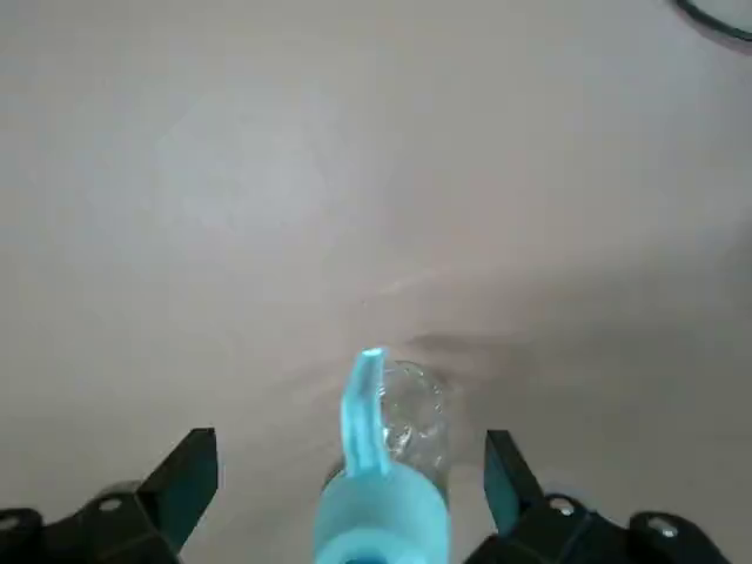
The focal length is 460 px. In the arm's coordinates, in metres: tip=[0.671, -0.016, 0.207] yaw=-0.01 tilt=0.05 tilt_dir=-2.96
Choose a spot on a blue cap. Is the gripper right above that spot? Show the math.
Blue cap: at (382, 514)
Spot straight below the gripper: (385, 316)
Error right in the image ≈ 0.007 m
Error up in the image ≈ -0.048 m
Image right, in the arm's axes = (cos(yaw), sin(yaw)) = (cos(-0.01), sin(-0.01)) = (1.000, -0.010)
Image up, in the arm's axes = (-sin(yaw), cos(yaw)) = (0.010, 1.000)
Move = error right × image right + error up × image up = 0.007 × (1.000, -0.010) + (-0.048) × (0.010, 1.000) = (0.007, -0.048) m
Target = tip + move = (0.671, -0.016) + (0.007, -0.048) = (0.678, -0.064) m
Length of the move = √(0.007² + (-0.048)²) = 0.049 m
Lined up (within 0.02 m)? 0.049 ≥ 0.02, so no
